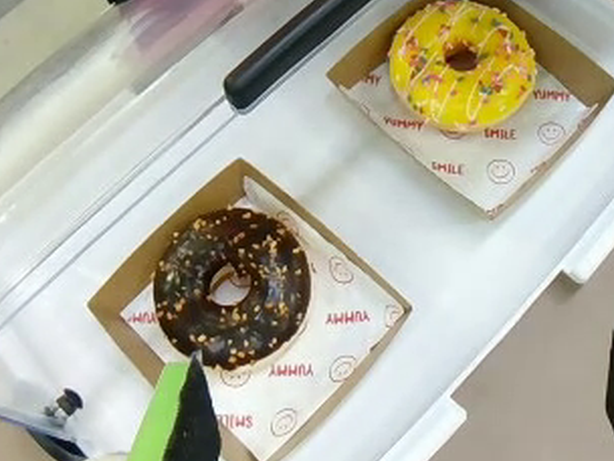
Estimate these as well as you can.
**A tray lid slides in from the camera's right side. Which is hidden first: the yellow donut at (463, 67) or the chocolate donut at (239, 334)?**
the yellow donut

**Which way should a virtual pan shift the view, left or right, so that the yellow donut at (463, 67) drifts toward the edge?**
left

**Sorting detections by x descending, would the white tray at (467, 269) come before or after an object sitting exactly at the image centre?**
before

**In a top-to-bottom list of what's in the photo, would the yellow donut at (463, 67) be placed ahead of the chocolate donut at (239, 334)?**
yes

**Starting from the middle of the photo, should the arm slide left or right to touch the white tray at (467, 269)?**
right

